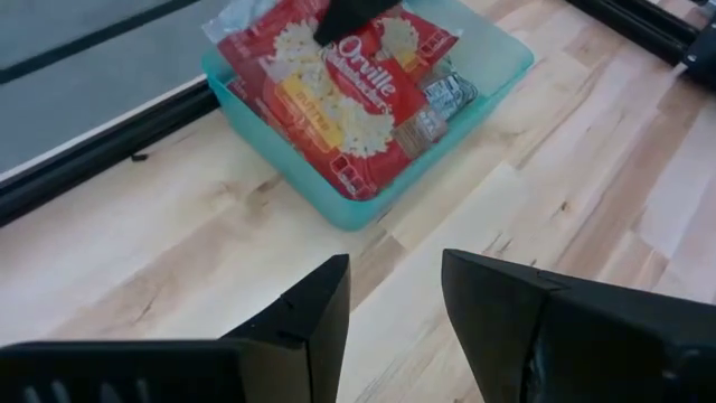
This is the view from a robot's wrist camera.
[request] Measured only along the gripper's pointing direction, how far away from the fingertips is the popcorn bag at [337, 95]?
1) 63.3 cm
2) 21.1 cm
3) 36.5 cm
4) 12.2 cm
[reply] 2
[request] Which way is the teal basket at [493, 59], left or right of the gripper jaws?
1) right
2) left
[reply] 1
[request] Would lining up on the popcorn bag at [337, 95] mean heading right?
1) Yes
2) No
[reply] 2
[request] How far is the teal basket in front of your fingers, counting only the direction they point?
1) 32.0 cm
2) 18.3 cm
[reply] 1
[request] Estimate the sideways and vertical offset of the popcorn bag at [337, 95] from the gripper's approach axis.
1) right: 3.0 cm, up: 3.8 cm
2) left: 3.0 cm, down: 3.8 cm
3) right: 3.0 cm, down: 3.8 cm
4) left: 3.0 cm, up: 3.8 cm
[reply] 4
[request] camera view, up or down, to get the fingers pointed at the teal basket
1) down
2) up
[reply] 2
